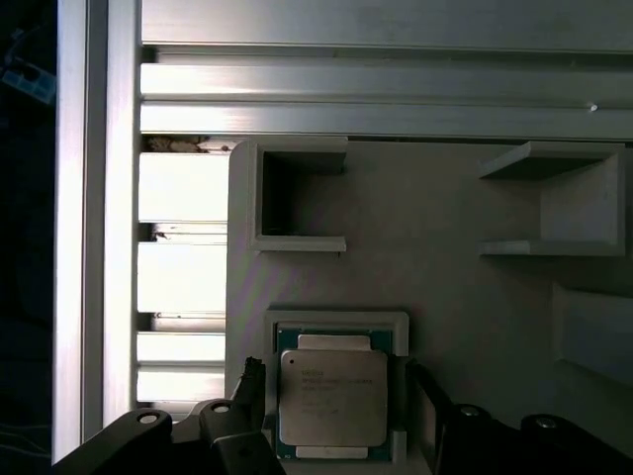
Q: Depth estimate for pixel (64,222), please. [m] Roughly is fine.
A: 0.17
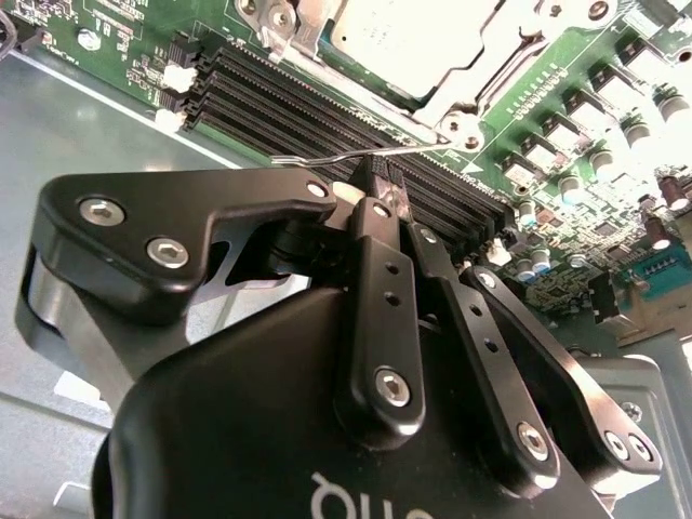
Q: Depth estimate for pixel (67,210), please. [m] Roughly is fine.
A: 0.07
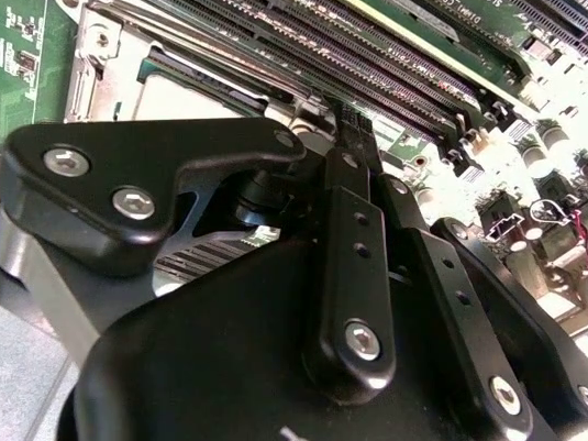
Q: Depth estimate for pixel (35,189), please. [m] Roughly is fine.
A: 0.07
